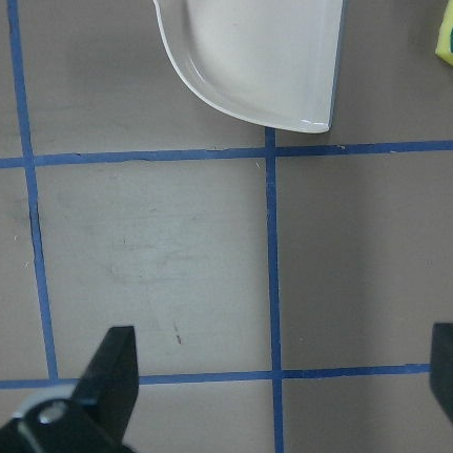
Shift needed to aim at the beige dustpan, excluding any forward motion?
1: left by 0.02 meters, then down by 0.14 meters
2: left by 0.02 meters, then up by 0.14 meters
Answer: 2
